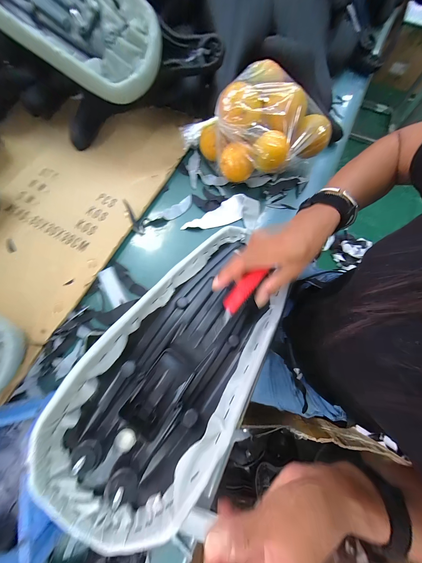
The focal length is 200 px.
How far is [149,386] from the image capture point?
0.23m

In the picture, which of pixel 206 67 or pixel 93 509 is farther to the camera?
pixel 206 67

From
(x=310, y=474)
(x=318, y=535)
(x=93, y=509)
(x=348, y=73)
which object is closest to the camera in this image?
(x=318, y=535)

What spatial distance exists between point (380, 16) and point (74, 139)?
1.01m

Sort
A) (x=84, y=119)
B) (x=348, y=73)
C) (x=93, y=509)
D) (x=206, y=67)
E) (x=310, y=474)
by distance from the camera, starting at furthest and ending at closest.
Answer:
(x=348, y=73) → (x=84, y=119) → (x=206, y=67) → (x=93, y=509) → (x=310, y=474)

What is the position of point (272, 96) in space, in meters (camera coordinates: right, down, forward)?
(0.100, -0.302, 0.321)

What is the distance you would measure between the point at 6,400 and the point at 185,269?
33.2 centimetres

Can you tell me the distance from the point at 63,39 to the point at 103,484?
0.64 m

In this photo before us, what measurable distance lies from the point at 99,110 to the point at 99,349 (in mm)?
450

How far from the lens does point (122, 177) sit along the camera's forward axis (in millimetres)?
452

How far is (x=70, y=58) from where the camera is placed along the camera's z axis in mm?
302

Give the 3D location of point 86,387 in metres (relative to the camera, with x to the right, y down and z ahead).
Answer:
(-0.129, 0.109, 0.203)

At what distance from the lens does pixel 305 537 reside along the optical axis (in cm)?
14.9

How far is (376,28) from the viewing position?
63.7 cm

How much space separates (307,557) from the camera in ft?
0.48

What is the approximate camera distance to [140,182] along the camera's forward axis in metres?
0.41

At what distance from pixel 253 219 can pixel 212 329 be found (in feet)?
0.83

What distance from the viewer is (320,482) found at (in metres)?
0.18

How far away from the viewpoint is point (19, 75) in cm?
39.7

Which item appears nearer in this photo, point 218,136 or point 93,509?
point 93,509

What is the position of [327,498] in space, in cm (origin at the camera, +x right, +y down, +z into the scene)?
(9.9, 18.6, 16.8)

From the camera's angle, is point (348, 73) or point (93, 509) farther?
point (348, 73)

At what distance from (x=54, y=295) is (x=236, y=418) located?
0.35m
